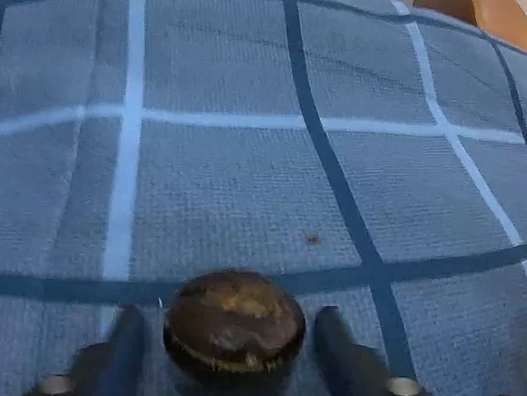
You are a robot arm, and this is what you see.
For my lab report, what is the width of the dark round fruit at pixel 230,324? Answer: 42 mm
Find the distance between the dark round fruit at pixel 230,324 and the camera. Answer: 101 mm
